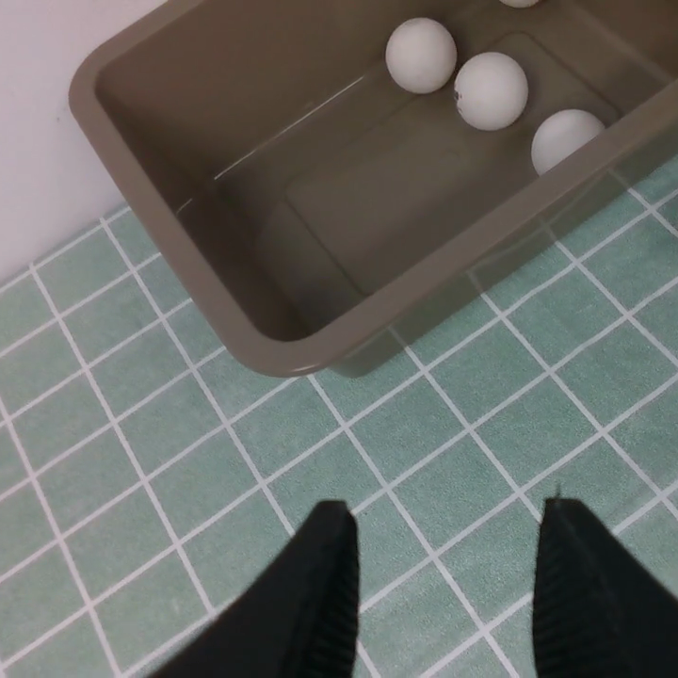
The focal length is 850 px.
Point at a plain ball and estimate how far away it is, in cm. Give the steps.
Location: (421, 48)
Edge pixels: (385, 56), (456, 56)
Size in the image = 456 - 385 = 71 px
Actual size ≈ 4.0 cm
Depth = focal length × actual size / size in the image = 850 × 4.0 / 71 = 47.9 cm
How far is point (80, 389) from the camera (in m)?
0.456
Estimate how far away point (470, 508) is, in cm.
38.8
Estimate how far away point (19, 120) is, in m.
0.439
